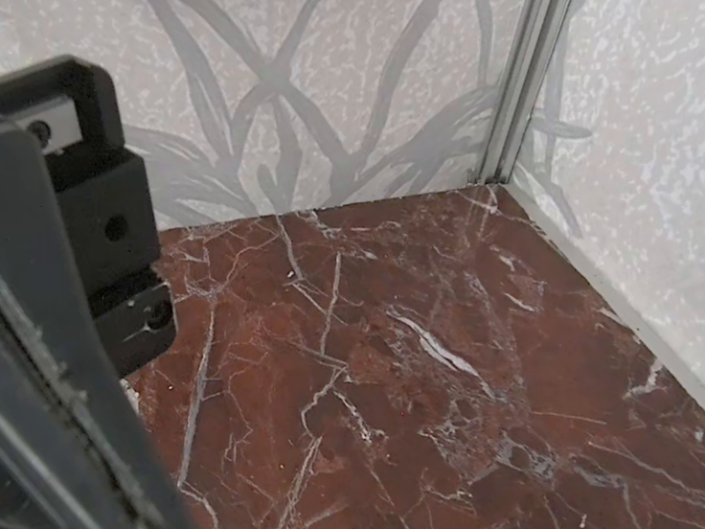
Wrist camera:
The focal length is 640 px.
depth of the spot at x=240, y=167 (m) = 0.759
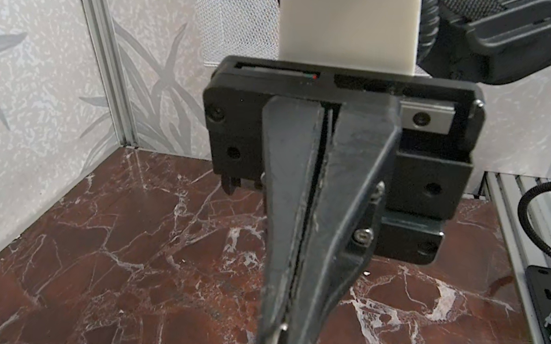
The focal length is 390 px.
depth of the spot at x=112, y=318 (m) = 0.469
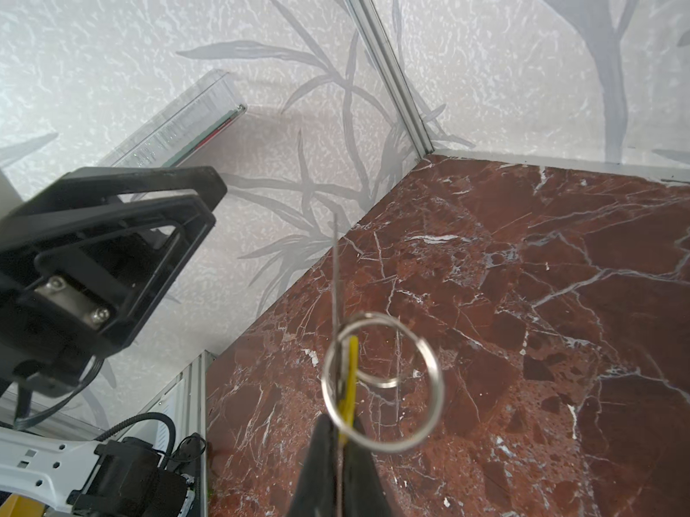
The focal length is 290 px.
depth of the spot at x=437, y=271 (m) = 0.458
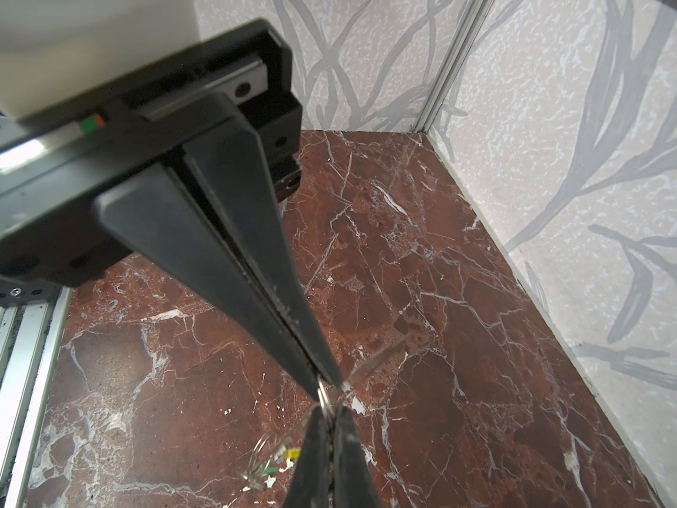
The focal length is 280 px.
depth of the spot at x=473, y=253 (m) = 0.561
